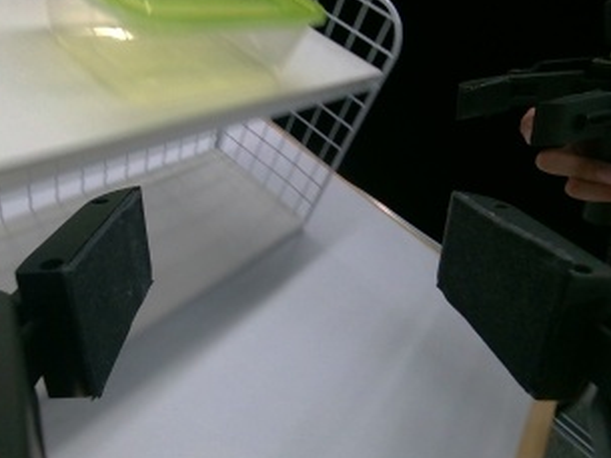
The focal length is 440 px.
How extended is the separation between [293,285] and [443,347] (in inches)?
6.88

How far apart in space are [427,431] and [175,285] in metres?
0.26

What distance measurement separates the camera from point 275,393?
1.176 ft

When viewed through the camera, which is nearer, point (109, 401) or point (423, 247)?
point (109, 401)

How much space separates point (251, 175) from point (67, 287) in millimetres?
501

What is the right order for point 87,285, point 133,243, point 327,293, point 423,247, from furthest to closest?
point 423,247 > point 327,293 > point 133,243 > point 87,285

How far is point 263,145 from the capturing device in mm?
627

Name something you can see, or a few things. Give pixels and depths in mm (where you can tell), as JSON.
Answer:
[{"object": "basket", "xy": [323, 117]}, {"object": "tub", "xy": [183, 27], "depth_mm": 195}]

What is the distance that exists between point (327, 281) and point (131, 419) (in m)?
0.24

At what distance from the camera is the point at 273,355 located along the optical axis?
0.38 meters

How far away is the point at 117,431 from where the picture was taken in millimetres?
289

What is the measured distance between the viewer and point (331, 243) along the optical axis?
0.53 meters

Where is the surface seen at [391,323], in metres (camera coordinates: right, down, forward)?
(0.090, 0.100, 0.470)

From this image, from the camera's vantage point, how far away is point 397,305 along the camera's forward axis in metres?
0.49

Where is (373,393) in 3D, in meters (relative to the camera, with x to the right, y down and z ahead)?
(0.060, 0.148, 0.398)

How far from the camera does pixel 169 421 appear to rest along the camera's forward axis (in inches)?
12.10

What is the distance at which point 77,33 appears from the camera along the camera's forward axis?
211mm
